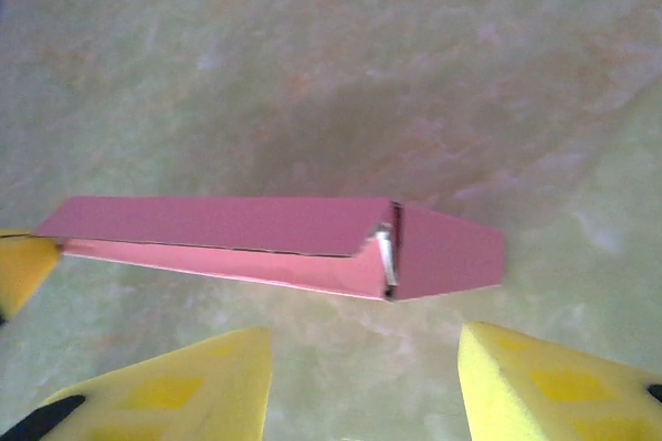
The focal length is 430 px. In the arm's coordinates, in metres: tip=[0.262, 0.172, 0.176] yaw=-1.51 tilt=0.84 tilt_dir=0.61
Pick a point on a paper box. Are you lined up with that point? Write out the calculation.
Paper box: pixel (426, 241)
Where the gripper would land if lowered vertically: (520, 308)
Error right in the picture ≈ -0.006 m
Error up in the picture ≈ 0.027 m
Picture right, in the arm's axes = (cos(yaw), sin(yaw)) = (cos(-1.51), sin(-1.51)) = (0.061, -0.998)
Picture up, in the arm's axes = (-sin(yaw), cos(yaw)) = (0.998, 0.061)
Move = error right · picture right + error up · picture up = -0.006 · (0.061, -0.998) + 0.027 · (0.998, 0.061) = (0.027, 0.008) m
Goal = tip + move = (0.262, 0.172) + (0.027, 0.008) = (0.289, 0.180) m
Length of the move = √(0.027² + 0.008²) = 0.028 m
Lined up (within 0.02 m)? 0.028 ≥ 0.02, so no
